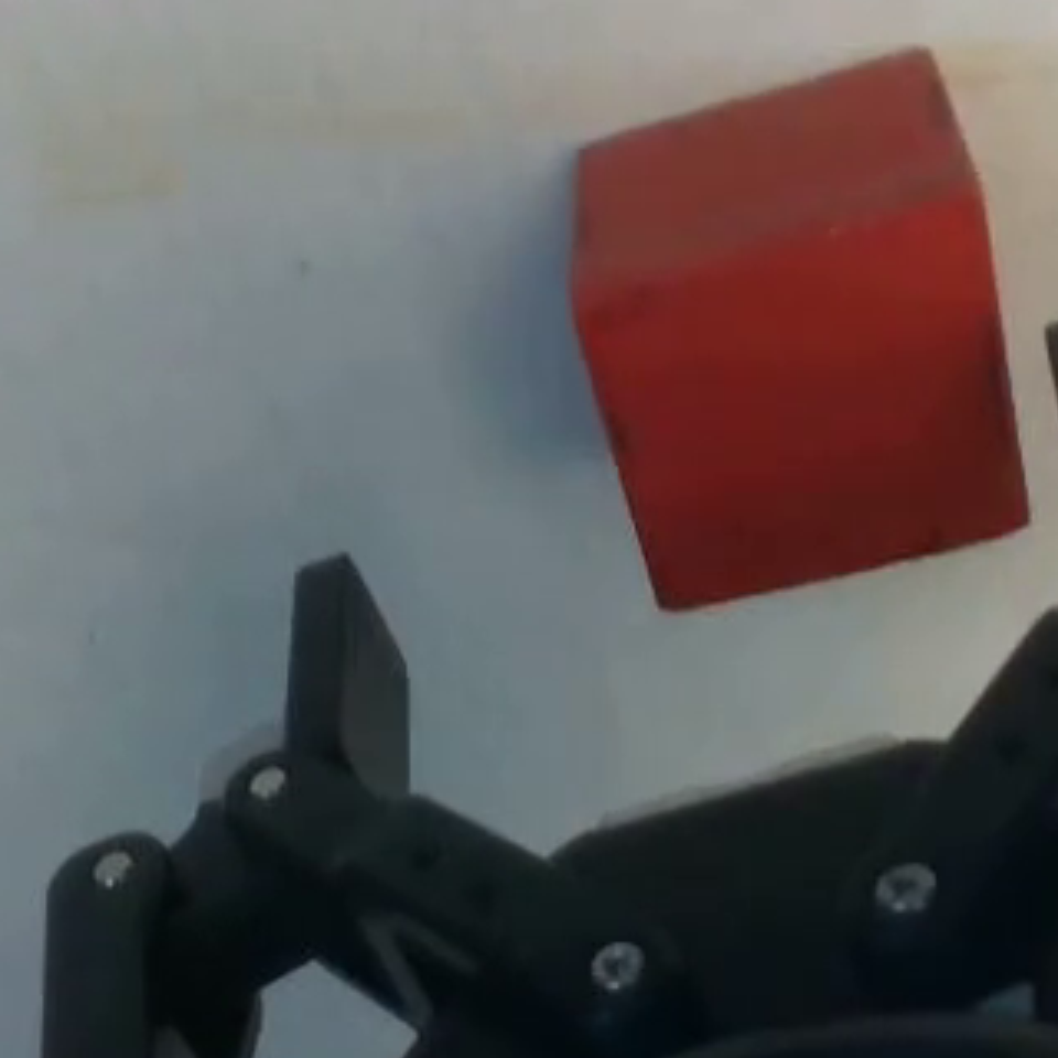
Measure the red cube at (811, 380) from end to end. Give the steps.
True span ≈ 6.5 cm
Edges: (737, 103), (861, 567)
Span in pixels = sqrt((861 - 737)^2 + (567 - 103)^2) = 480 px
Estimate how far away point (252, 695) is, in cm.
34.4
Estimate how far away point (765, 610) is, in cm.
32.6
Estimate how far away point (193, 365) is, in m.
0.306
